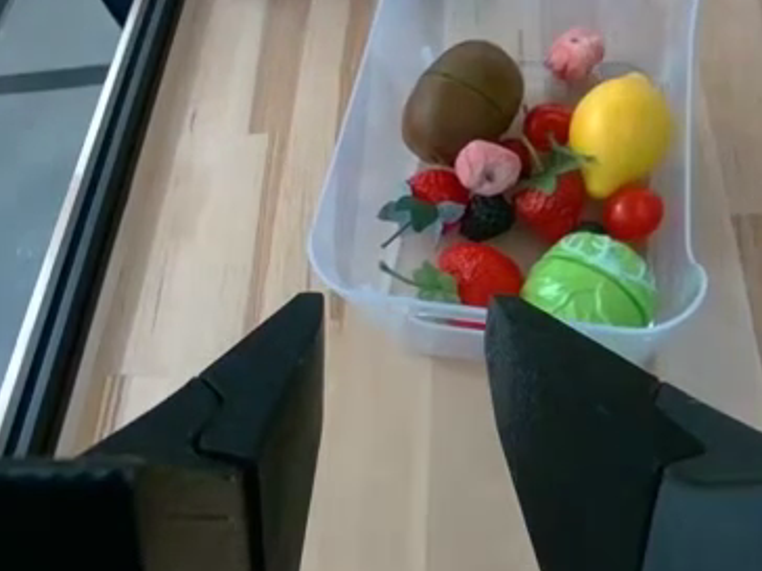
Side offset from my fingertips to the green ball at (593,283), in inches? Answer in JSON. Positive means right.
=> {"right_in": 2.9}
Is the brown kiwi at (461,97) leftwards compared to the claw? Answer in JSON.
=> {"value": false}
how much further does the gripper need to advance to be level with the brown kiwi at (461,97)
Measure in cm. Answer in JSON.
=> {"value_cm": 21.6}
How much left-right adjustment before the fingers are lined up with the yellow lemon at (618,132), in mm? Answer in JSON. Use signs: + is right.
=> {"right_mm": 101}
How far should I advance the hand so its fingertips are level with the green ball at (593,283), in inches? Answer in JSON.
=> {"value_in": 4.8}
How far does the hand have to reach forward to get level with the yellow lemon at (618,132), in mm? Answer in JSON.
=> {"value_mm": 186}
